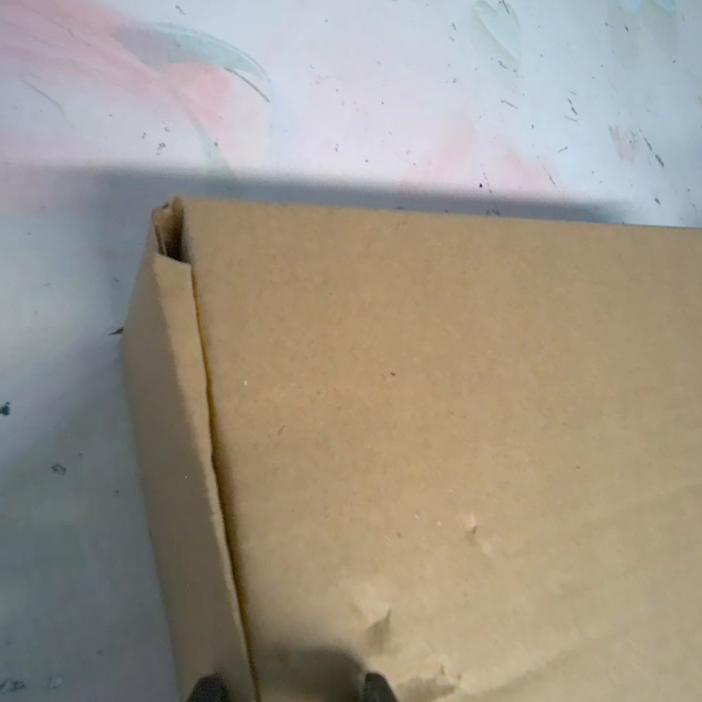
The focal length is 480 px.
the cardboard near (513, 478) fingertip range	7.4 centimeters
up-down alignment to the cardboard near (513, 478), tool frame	2.0 centimeters up
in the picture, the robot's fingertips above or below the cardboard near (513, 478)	below
